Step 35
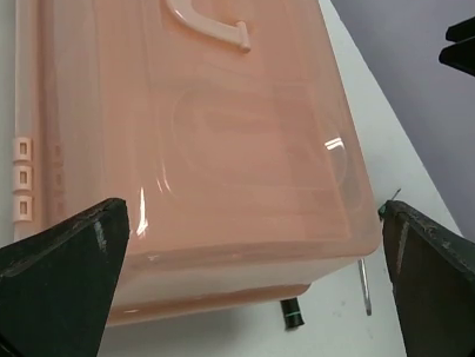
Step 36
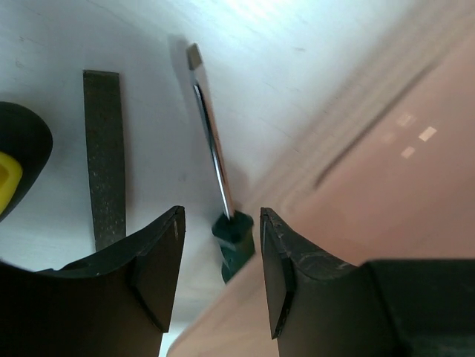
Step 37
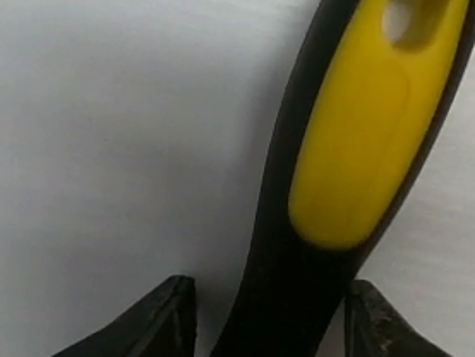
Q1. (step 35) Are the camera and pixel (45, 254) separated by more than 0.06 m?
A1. yes

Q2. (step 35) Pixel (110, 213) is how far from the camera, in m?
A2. 0.138 m

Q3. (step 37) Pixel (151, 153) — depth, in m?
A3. 0.145 m

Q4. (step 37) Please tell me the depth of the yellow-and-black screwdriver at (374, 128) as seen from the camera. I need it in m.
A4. 0.115 m

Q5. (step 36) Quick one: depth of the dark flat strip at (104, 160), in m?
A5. 0.131 m

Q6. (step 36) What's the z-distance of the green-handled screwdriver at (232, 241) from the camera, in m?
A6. 0.171 m

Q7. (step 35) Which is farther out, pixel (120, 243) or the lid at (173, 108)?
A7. the lid at (173, 108)

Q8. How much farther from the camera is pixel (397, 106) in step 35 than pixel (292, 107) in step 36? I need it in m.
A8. 0.700 m

